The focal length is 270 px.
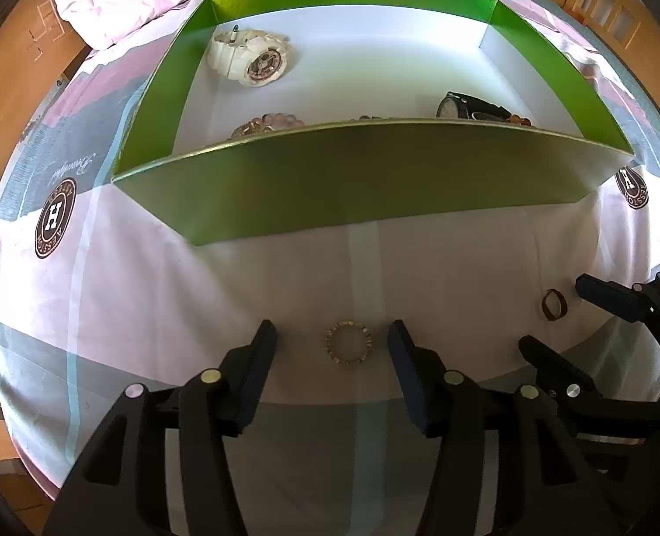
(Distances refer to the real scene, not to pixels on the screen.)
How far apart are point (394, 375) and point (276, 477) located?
8.3cm

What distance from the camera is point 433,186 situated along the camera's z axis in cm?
10.8

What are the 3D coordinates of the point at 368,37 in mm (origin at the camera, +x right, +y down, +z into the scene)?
(37, -220, 185)

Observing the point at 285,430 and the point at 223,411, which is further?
the point at 285,430

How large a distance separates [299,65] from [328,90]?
46mm

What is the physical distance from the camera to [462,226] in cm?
13.7

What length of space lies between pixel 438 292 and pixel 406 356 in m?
0.049

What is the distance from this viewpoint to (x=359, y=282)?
13.1 cm

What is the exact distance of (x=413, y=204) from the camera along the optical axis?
0.124m

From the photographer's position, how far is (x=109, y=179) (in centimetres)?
15.3

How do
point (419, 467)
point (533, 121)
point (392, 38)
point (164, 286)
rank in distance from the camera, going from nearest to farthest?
point (419, 467) < point (164, 286) < point (533, 121) < point (392, 38)

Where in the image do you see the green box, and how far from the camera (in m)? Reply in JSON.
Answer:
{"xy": [365, 185], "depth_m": 0.103}

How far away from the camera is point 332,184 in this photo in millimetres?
99

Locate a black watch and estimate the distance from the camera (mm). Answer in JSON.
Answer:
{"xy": [466, 105], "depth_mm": 121}

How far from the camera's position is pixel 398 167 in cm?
9.2

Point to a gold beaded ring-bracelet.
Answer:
[348,344]

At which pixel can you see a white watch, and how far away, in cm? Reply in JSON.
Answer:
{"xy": [249, 57], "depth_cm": 13.2}

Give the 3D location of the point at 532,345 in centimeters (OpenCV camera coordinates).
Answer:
(10.7, 4.2, 10.8)

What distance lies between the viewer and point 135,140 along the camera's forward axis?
0.078 metres

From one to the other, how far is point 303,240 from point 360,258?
0.030 m

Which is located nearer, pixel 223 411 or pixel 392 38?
pixel 223 411
